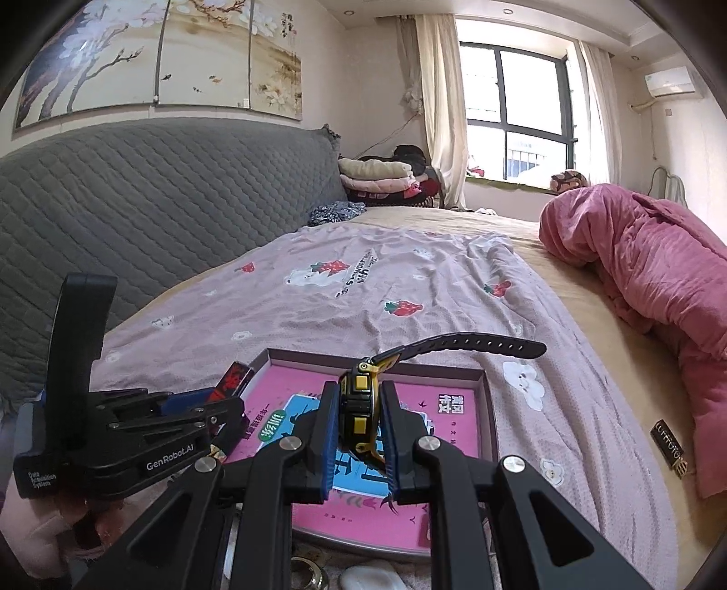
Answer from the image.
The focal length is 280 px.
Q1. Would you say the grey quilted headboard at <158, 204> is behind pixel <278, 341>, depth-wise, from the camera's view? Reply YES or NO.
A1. YES

